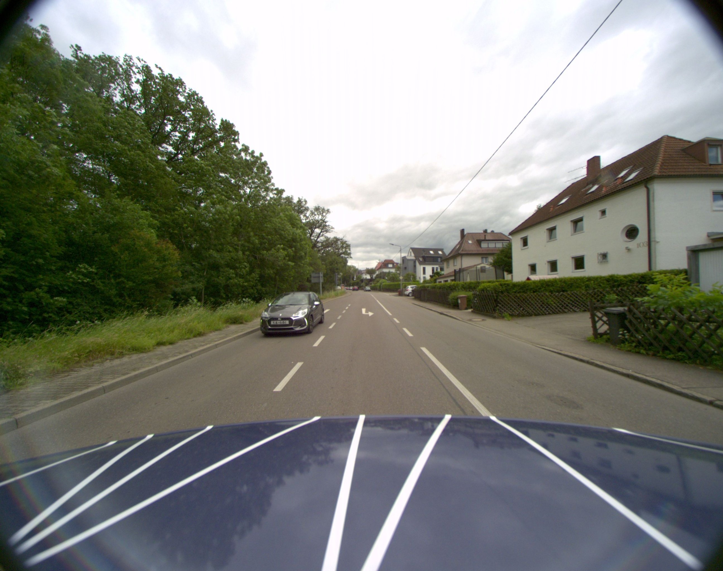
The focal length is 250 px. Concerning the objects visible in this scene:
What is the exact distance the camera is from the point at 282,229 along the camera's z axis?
23692 mm

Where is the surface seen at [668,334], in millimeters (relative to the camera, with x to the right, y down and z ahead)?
(5777, 864, 4803)

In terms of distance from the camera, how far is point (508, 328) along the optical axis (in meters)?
9.69

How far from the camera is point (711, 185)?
45.8 ft

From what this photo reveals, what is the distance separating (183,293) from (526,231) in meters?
29.2

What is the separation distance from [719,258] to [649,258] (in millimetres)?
3918

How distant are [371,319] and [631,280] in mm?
11946

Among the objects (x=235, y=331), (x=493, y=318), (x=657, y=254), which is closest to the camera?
(x=235, y=331)

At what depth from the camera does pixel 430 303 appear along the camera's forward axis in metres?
22.3

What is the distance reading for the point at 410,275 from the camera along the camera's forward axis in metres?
66.1

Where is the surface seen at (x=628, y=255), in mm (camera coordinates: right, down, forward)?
(16087, -1991, 15401)

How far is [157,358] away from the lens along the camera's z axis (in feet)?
19.9

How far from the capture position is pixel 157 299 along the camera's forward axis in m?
12.2

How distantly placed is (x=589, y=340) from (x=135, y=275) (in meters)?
18.4

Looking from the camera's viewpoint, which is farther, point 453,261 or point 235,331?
point 453,261

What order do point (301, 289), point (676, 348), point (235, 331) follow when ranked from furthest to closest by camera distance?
point (301, 289) > point (235, 331) > point (676, 348)

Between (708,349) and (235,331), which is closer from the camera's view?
(708,349)

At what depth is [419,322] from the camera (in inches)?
463

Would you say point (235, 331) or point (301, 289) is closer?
point (235, 331)

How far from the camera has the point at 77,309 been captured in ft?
31.6

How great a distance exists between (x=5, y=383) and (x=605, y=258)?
25.8 metres

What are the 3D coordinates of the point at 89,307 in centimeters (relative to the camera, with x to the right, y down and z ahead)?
(-1074, 76, 997)

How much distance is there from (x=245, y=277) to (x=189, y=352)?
1525 centimetres
